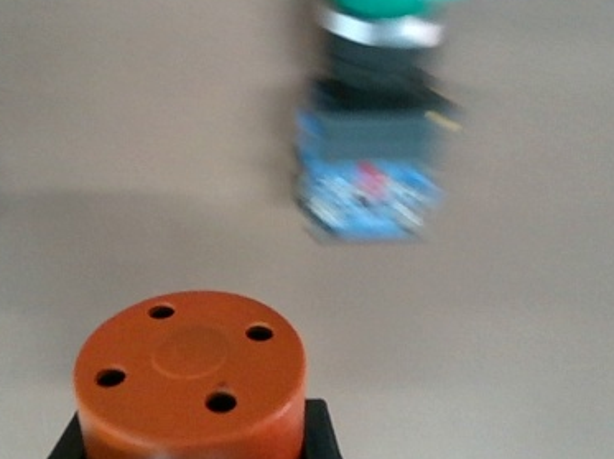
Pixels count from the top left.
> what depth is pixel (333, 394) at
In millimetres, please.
265
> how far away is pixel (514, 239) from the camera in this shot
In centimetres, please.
23.3
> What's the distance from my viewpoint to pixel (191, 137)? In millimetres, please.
193
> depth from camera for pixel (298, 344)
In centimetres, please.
12.6
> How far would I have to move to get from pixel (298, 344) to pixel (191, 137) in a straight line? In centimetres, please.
9.0
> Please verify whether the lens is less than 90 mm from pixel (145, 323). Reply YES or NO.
NO
